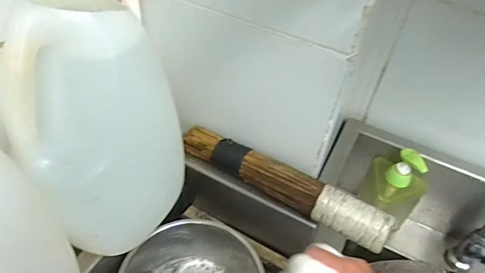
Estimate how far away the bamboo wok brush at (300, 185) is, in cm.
51.5
